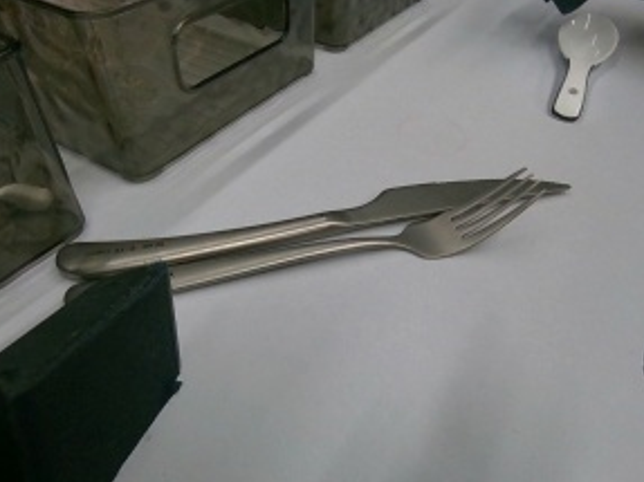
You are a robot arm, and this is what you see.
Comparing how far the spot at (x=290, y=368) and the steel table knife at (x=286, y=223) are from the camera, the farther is the steel table knife at (x=286, y=223).
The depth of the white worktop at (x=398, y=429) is 5.9 inches.
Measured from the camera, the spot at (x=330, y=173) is 9.5 inches away.
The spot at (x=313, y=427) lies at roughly 6.0 inches from the camera.
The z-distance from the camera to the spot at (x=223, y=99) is 10.0 inches.
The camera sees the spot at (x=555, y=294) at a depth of 7.5 inches.
